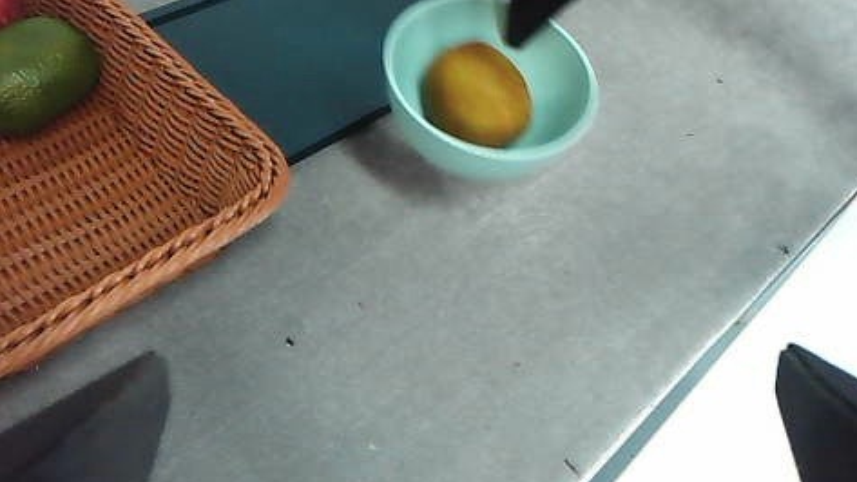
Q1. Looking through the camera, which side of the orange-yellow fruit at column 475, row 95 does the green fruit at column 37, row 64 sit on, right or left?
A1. left

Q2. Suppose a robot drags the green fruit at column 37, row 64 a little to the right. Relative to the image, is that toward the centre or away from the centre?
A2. toward the centre

